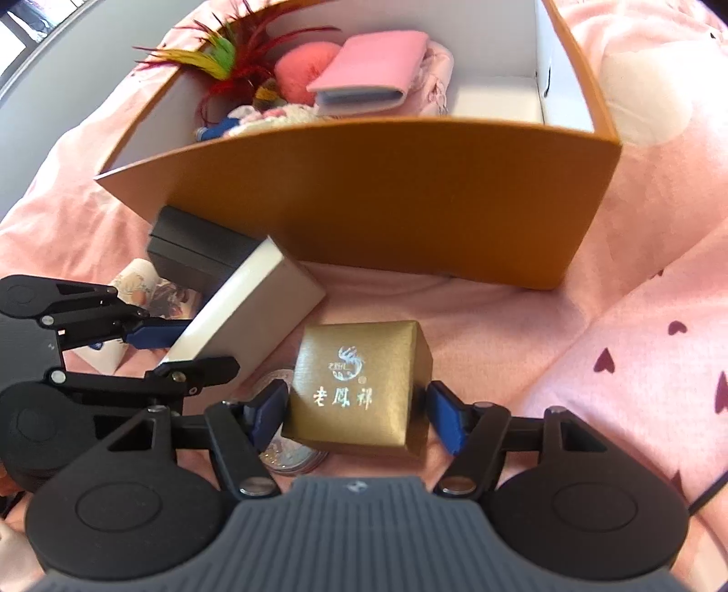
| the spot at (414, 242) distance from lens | 169 mm |
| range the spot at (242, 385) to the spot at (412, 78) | 239 mm |
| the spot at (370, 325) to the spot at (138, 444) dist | 98 mm |
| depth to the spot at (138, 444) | 69 mm |
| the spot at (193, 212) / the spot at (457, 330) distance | 178 mm |
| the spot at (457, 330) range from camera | 183 mm |
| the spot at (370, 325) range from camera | 139 mm |
